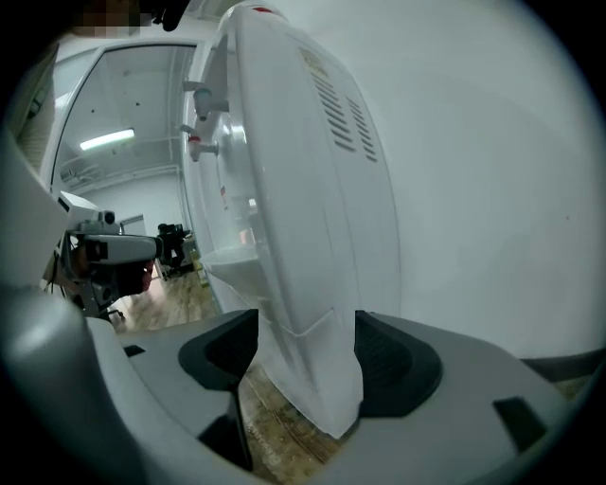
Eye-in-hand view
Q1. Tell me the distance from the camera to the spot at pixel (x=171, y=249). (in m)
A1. 2.57

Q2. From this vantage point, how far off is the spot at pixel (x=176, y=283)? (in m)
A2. 1.91

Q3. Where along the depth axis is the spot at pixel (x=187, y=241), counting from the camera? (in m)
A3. 2.89

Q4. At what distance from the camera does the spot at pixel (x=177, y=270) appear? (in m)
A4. 2.67

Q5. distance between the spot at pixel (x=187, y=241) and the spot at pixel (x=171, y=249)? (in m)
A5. 0.42

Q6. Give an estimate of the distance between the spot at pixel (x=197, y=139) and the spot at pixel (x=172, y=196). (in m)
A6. 4.50

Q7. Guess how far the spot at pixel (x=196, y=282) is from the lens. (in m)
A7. 1.74

